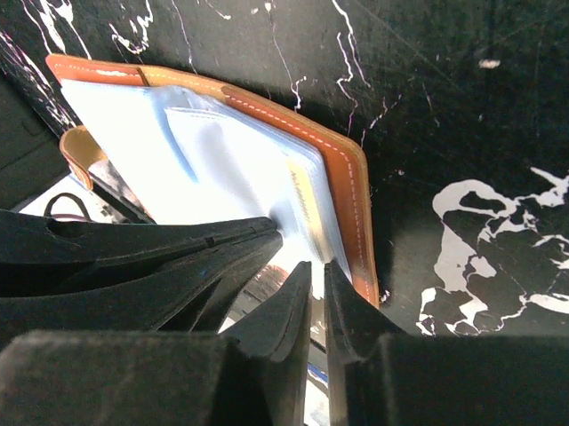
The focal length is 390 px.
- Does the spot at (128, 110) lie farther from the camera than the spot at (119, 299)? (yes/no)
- yes
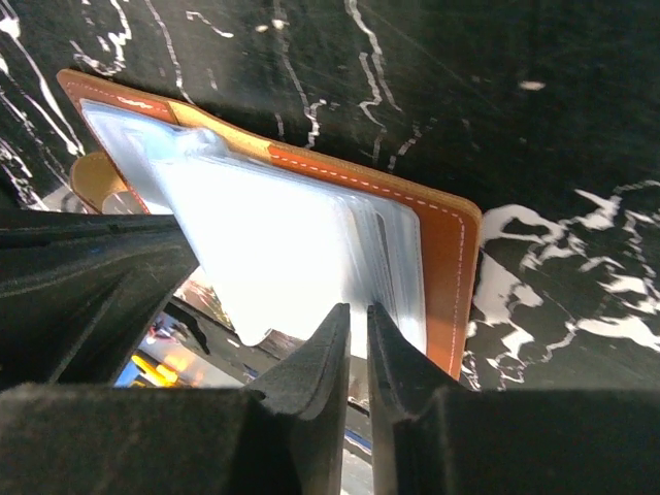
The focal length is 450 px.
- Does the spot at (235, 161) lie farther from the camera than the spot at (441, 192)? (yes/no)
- yes
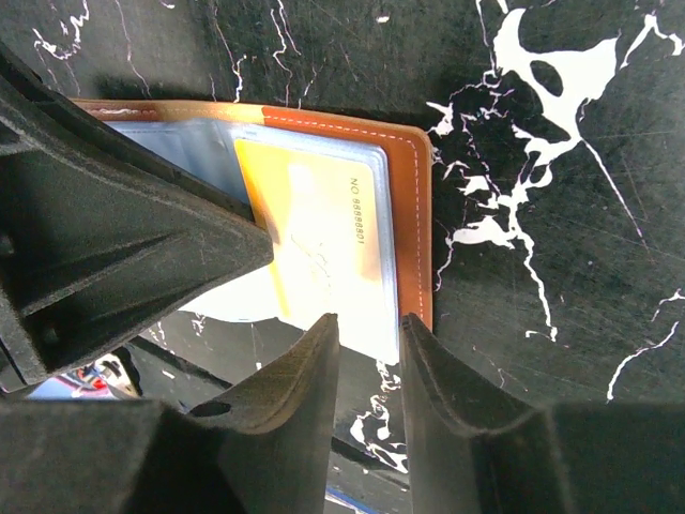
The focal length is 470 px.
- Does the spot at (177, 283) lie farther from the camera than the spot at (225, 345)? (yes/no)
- no
